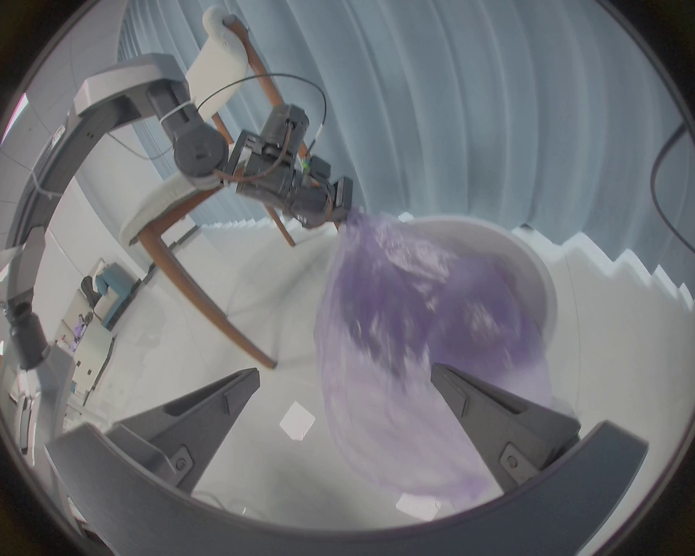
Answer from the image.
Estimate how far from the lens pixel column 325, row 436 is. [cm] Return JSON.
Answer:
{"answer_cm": 30.2}
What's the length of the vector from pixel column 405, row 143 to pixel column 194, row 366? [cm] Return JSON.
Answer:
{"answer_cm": 102.4}
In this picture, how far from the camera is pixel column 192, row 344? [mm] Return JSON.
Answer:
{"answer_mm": 613}
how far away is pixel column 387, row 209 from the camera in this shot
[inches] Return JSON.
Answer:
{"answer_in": 24.1}
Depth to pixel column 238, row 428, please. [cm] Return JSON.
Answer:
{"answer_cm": 37.2}
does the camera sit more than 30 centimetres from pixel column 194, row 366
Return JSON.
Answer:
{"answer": true}
